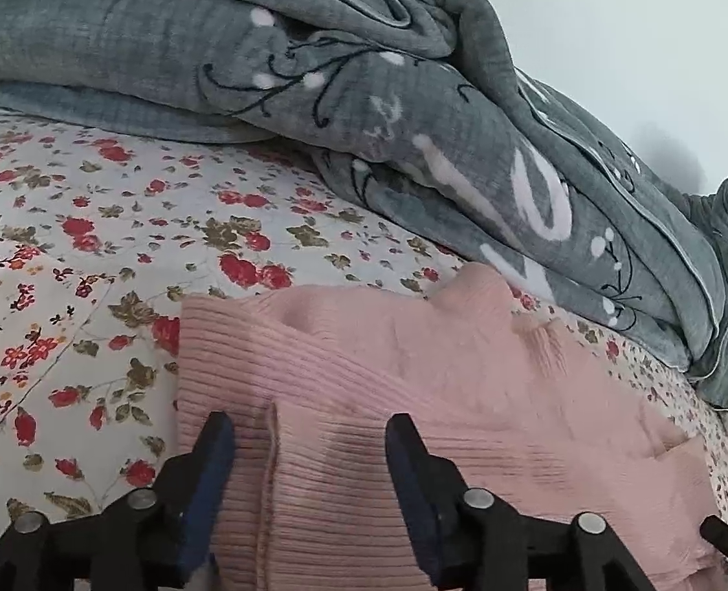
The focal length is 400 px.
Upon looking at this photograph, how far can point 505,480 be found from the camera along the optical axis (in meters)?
0.140

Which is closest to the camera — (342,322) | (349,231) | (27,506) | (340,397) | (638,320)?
(27,506)

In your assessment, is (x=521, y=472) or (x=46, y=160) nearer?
(x=521, y=472)

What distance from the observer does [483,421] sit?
184mm

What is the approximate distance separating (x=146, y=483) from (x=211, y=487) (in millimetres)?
38

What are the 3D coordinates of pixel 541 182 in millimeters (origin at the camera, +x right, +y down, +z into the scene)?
(157, -99, 315)

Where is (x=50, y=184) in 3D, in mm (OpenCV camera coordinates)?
(-183, -72, 178)

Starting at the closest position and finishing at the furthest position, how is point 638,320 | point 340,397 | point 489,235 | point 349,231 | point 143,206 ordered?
point 340,397
point 143,206
point 349,231
point 489,235
point 638,320

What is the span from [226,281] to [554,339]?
0.785 feet

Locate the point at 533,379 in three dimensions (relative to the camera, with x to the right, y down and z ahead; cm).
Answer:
(11.3, 5.3, 24.1)

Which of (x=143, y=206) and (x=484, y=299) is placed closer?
(x=143, y=206)

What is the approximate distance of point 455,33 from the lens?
308mm

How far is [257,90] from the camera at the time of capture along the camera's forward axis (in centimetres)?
25.3

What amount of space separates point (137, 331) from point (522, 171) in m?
0.301

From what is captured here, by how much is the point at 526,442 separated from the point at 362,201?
0.742ft

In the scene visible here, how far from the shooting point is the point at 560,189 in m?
0.326

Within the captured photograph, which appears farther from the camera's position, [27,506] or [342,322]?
[342,322]

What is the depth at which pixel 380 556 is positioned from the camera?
0.093 metres

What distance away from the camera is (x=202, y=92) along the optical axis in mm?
249

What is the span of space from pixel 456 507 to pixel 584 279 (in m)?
0.367

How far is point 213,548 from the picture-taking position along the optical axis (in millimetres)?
87

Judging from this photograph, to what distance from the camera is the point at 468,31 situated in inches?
11.58

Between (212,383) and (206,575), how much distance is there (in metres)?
0.061
